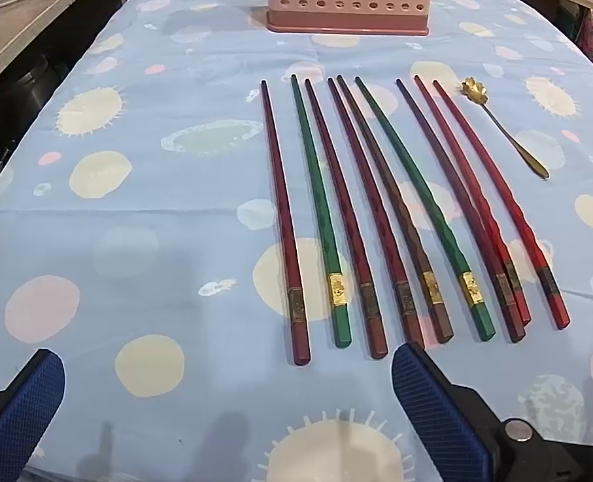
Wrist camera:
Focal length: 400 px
Estimate the camera's range to the point at (11, 329). Round it.

~7 inches.

Camera-wise, the point at (12, 258) or the point at (529, 148), which is closer?

The point at (12, 258).

Could you estimate how far the point at (473, 288) is from the camera? Round it.

~8 inches.

